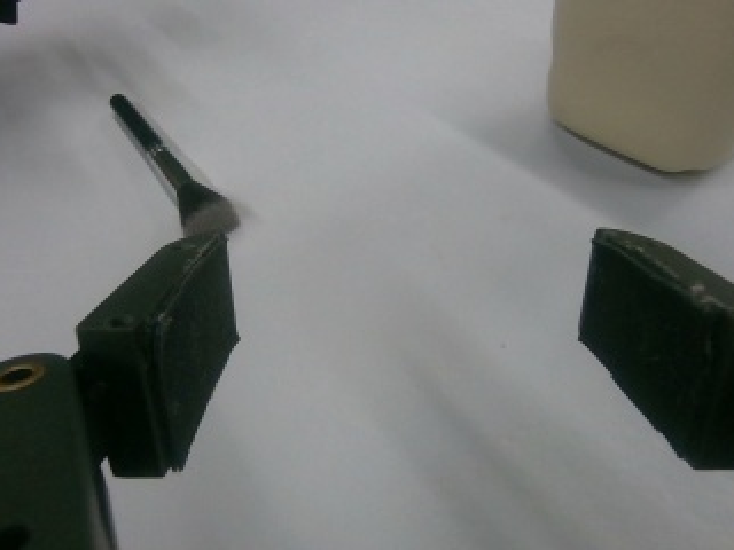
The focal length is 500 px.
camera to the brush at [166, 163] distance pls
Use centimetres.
25.2

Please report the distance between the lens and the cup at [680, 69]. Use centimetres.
16.7

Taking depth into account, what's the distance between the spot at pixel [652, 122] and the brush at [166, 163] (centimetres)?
22.0

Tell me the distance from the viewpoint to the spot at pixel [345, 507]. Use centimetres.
14.9

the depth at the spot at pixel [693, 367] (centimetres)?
7.4

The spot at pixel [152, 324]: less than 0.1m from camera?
yes

